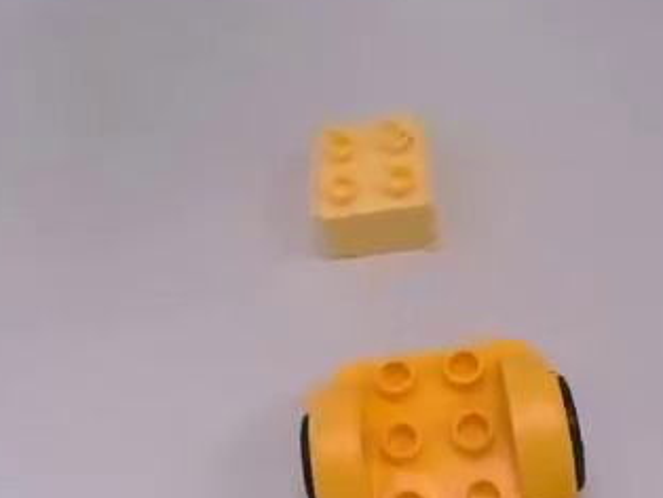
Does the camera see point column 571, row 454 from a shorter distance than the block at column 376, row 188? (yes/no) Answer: yes
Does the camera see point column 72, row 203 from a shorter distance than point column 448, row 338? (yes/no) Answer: no
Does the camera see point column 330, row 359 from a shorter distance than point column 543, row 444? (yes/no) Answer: no
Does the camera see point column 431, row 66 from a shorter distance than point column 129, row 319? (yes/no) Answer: no
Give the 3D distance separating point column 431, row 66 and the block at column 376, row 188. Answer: approx. 7.6 cm
